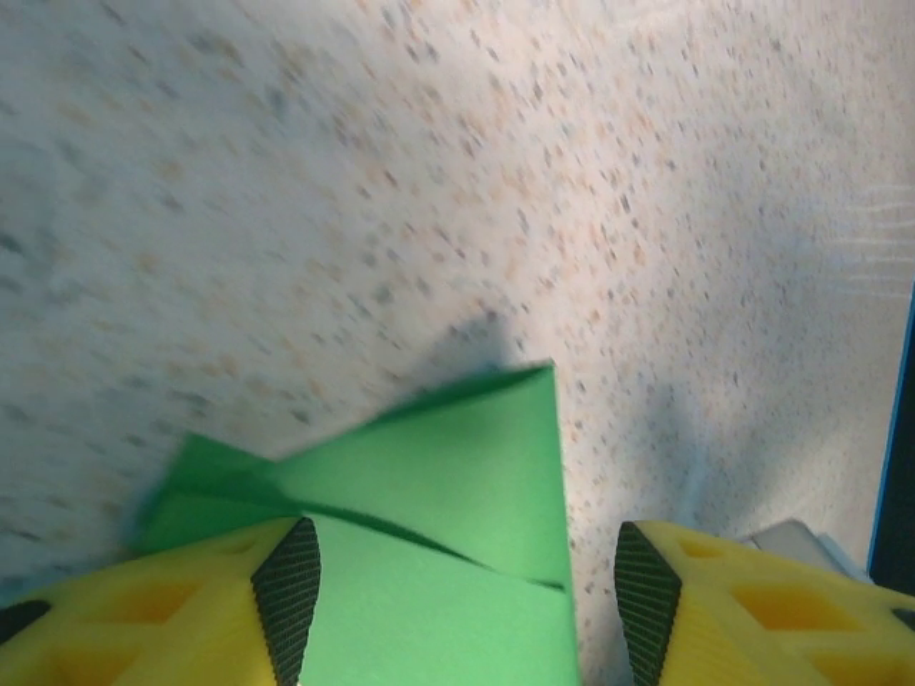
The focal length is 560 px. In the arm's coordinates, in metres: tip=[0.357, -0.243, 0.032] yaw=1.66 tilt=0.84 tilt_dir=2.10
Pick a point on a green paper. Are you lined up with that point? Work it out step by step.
Green paper: at (433, 503)
Going straight down, the gripper lands at: (385, 505)
Offset right in the image ~ 0.012 m
Offset up in the image ~ -0.003 m
Image right, in the arm's axes = (cos(yaw), sin(yaw)) = (cos(1.66), sin(1.66)) = (-0.089, 0.996)
Image up, in the arm's axes = (-sin(yaw), cos(yaw)) = (-0.996, -0.089)
Move = offset right * image right + offset up * image up = 0.012 * (-0.089, 0.996) + (-0.003) * (-0.996, -0.089) = (0.002, 0.012) m
Target = tip + move = (0.357, -0.243) + (0.002, 0.012) = (0.359, -0.231) m
Length of the move = sqrt(0.002**2 + 0.012**2) = 0.012 m
Lined up (within 0.02 m)? 0.012 < 0.02, so yes
